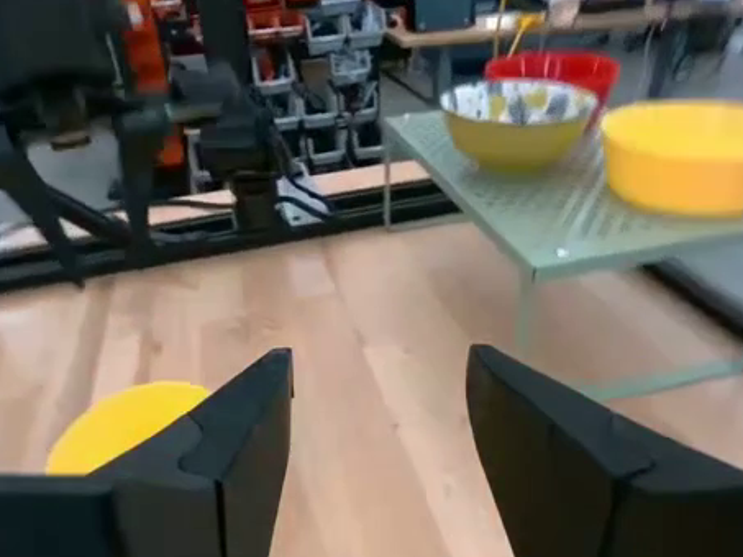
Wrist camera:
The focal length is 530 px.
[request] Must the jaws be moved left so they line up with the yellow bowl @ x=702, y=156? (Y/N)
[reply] N
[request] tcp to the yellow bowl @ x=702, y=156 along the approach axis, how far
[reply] 23.0 cm
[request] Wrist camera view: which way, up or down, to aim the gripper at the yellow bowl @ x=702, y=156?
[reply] Up
